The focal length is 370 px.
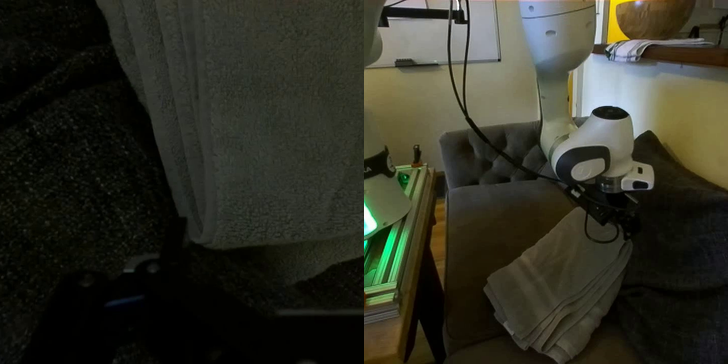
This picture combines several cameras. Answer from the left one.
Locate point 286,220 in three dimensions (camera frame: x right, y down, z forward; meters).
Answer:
(0.055, 0.020, 0.191)

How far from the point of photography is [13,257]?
0.644ft

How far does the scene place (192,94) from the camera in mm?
189

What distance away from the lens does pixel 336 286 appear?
0.808 feet

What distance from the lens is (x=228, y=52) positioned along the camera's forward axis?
0.18m

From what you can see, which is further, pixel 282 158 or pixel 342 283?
pixel 342 283

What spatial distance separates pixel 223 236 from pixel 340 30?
127 mm

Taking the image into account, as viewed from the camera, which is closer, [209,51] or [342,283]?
[209,51]

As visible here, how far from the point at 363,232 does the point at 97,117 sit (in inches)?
6.46

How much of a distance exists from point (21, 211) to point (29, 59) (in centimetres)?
9.5

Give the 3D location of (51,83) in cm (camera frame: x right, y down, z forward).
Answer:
(-7.5, -5.7, 22.6)

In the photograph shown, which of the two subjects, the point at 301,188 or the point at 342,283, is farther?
the point at 342,283

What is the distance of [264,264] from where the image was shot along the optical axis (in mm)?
218

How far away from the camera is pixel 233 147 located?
0.613ft

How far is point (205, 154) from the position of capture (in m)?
0.19

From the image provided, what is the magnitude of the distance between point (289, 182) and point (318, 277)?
0.310ft

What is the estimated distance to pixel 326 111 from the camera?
7.67 inches

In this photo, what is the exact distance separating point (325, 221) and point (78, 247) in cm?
13.2

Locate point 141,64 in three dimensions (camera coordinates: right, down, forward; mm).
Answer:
(-21, -61, 196)

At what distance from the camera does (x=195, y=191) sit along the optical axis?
0.641ft

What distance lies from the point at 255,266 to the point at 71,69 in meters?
0.16
